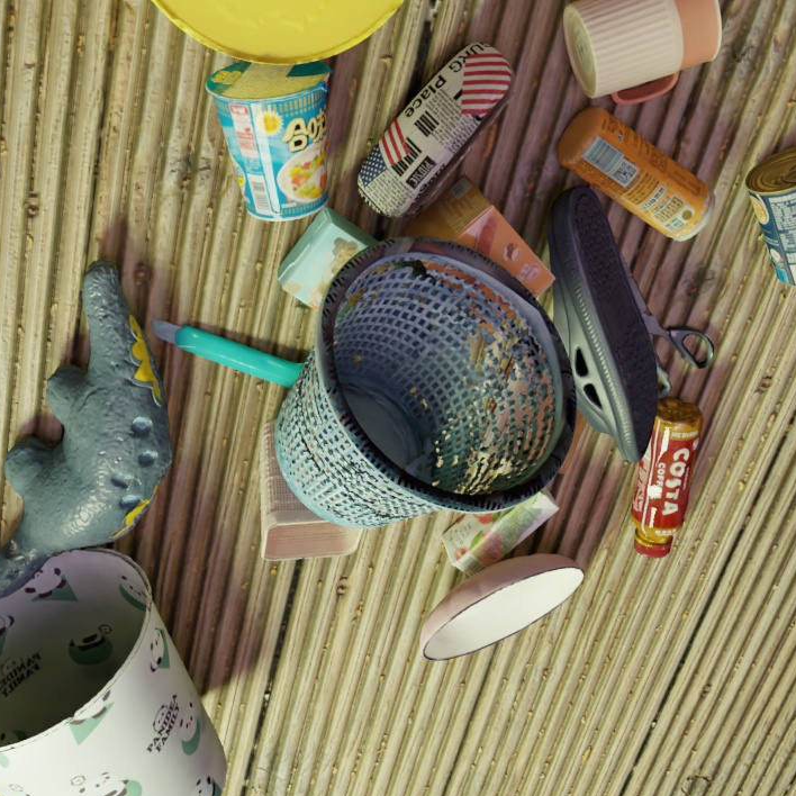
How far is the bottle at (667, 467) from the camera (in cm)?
109.1
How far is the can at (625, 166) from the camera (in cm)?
92.1
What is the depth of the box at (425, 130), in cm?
85.5
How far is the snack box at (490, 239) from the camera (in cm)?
90.9
